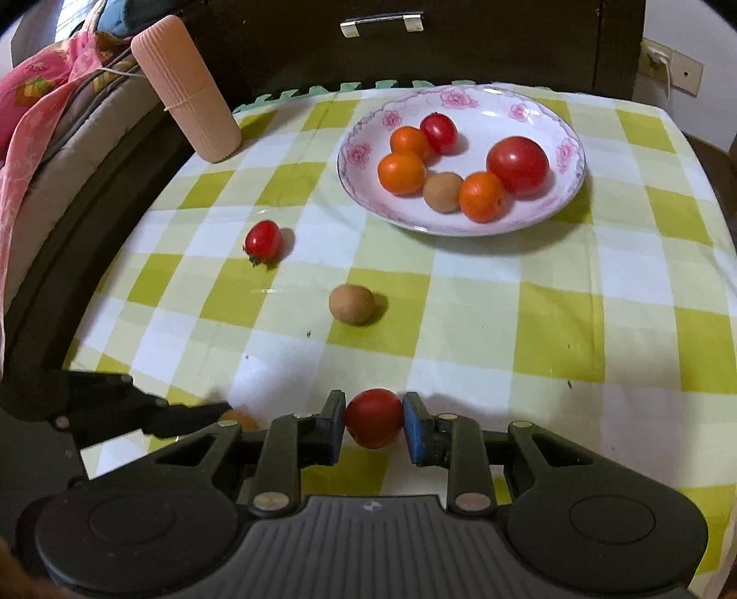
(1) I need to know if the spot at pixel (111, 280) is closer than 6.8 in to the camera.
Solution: no
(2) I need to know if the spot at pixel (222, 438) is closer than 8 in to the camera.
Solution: yes
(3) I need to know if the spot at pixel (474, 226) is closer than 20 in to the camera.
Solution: yes
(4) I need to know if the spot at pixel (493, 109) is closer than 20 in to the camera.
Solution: yes
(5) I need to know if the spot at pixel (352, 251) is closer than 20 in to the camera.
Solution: yes
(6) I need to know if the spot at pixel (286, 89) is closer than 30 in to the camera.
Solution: yes
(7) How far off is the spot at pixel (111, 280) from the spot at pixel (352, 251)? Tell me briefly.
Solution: Roughly 10.9 in in a straight line.
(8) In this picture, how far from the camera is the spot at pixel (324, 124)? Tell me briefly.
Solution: It's 12.8 in away.
